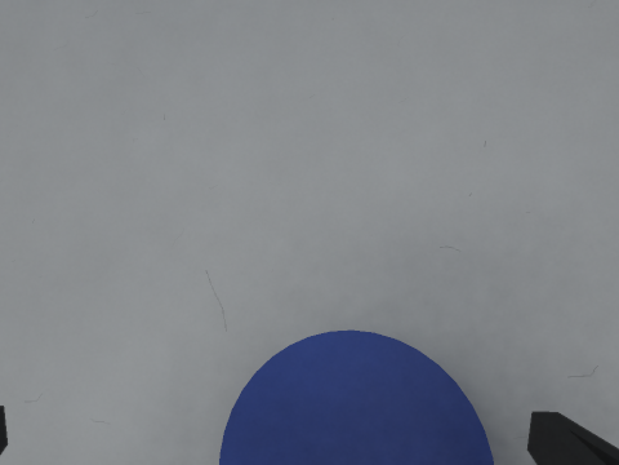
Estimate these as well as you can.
Looking at the surface at [337, 435] and the surface at [231, 140], the camera sits closer to the surface at [337, 435].
From the lens, the surface at [246, 224] is about 240 mm away.
In this image, the depth of the surface at [237, 178] is roughly 249 mm.
The estimated distance from the surface at [0, 20] to the surface at [566, 202] is 348 mm.
The estimated depth of the surface at [566, 202] from the camera is 206 mm.
